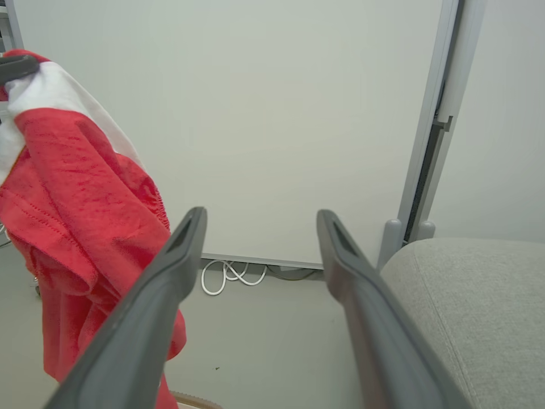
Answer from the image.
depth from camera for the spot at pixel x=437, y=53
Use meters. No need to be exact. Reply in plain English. The estimated depth of the spot at pixel x=437, y=53 from the camera is 0.55 m.
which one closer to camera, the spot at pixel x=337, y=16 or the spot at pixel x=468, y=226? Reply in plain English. Of the spot at pixel x=337, y=16 and the spot at pixel x=468, y=226, the one in front from the camera's view is the spot at pixel x=337, y=16.
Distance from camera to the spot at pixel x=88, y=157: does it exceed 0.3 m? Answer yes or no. No
